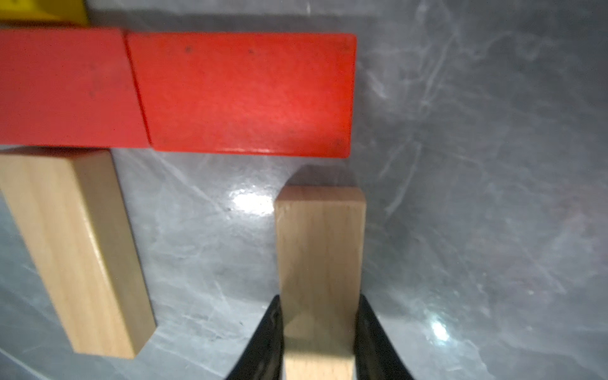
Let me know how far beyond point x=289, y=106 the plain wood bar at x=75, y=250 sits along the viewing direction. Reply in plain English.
The plain wood bar at x=75, y=250 is 2.4cm farther back.
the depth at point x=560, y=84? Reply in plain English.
Estimated at 6.2cm.
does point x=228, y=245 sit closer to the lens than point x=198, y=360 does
yes
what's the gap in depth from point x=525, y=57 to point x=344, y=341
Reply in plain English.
It's 2.1cm deeper.
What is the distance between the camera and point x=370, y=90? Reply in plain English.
The depth is 6.8cm.
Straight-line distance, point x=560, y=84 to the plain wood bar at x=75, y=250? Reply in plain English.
Around 17.4cm, point to point.
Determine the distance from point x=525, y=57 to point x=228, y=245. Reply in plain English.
Looks like 12.0cm.
